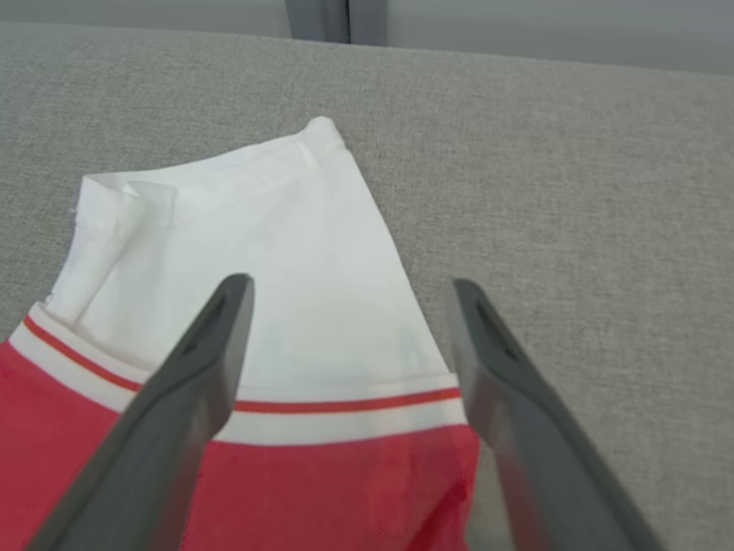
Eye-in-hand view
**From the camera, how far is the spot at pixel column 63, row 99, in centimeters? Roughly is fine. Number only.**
22

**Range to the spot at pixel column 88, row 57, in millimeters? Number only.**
239

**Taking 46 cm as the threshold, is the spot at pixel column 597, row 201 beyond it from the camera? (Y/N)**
N

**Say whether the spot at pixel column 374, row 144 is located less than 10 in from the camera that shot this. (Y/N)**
Y

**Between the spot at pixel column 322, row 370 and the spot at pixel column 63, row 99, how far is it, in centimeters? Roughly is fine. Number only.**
18

